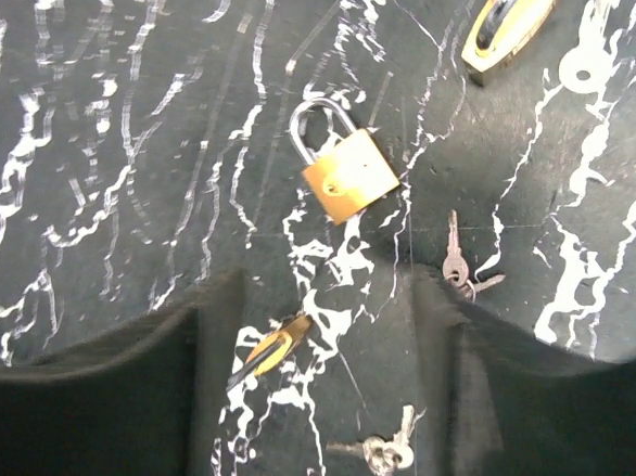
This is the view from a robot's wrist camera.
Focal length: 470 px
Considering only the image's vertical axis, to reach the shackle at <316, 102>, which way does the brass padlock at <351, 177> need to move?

up

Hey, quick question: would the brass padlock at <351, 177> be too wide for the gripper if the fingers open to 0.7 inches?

yes

